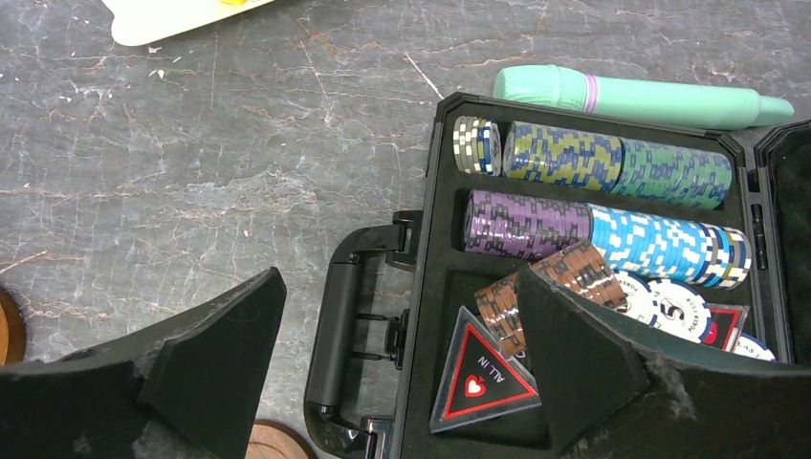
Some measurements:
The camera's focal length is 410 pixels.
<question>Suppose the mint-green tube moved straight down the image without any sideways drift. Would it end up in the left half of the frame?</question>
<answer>no</answer>
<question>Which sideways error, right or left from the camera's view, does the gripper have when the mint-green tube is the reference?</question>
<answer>left</answer>
